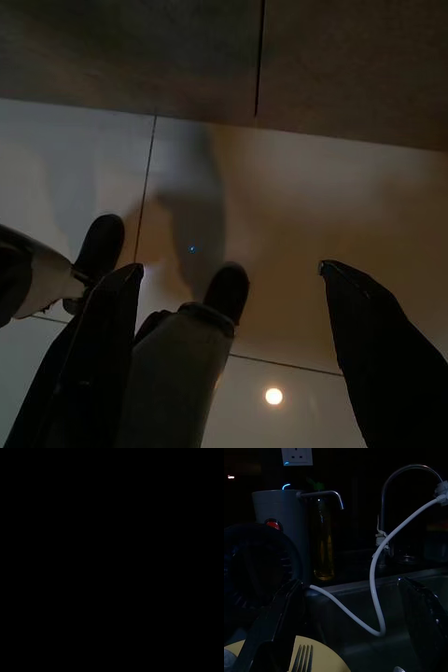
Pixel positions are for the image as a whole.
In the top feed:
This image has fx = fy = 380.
The distance between the camera and the surface at column 447, row 28 comes out to 26.9 cm.
Along the camera's viewing axis, the surface at column 158, row 151 is 65.8 cm out.
The estimated depth of the surface at column 295, row 72 from the camera is 36.9 cm.
Comparing how far the surface at column 284, row 66 and the surface at column 326, row 18 are from the camera, the nearer is the surface at column 326, row 18.
The surface at column 287, row 398 has a depth from the camera of 65.8 cm.
Looking through the camera, the surface at column 138, row 250 is about 66.4 cm away.
